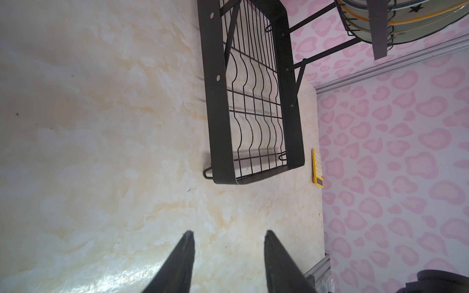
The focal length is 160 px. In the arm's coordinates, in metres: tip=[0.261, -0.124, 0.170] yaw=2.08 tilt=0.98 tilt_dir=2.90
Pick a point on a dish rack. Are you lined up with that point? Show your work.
Dish rack: at (218, 114)
Where the gripper would land if lowered straight down: (133, 208)
Offset right in the picture: about 0.088 m
Offset up in the picture: about 0.124 m
Picture right, in the arm's axes = (cos(yaw), sin(yaw)) = (cos(2.08), sin(2.08)) = (-0.487, 0.873)
Picture up, in the arm's axes = (-sin(yaw), cos(yaw)) = (-0.873, -0.487)
Move = offset right * picture right + offset up * picture up = 0.088 * (-0.487, 0.873) + 0.124 * (-0.873, -0.487) = (-0.151, 0.016) m
Goal = tip + move = (0.261, -0.124) + (-0.151, 0.016) = (0.110, -0.108) m
Length of the move = sqrt((-0.151)^2 + 0.016^2) = 0.152 m
Lined up (within 0.02 m)? 0.152 >= 0.02, so no
